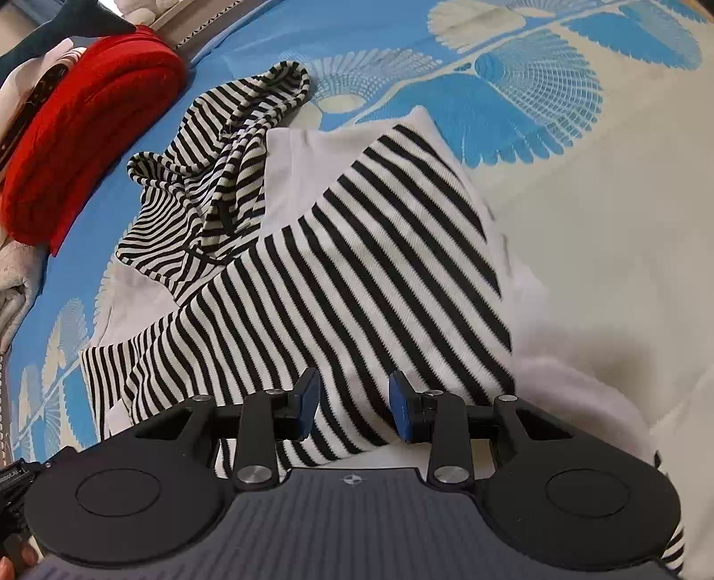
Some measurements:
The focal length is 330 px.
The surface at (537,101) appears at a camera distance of 225 millimeters.
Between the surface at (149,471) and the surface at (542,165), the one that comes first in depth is the surface at (149,471).
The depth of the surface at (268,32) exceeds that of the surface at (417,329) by 275 millimeters.
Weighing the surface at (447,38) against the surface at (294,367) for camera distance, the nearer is the surface at (294,367).
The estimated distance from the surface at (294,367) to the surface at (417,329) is 90 millimeters.
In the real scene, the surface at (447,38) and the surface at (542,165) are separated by 223 millimeters, point to point.
